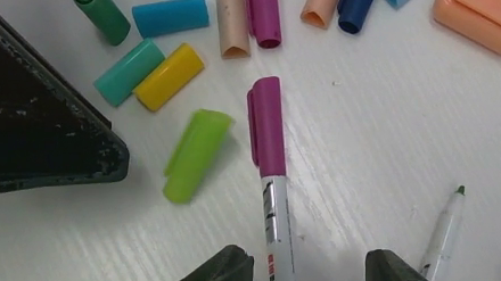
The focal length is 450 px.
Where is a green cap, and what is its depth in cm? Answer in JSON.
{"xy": [199, 142], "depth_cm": 17.2}
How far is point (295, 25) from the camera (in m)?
0.198
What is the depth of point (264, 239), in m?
0.187
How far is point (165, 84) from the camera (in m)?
0.186
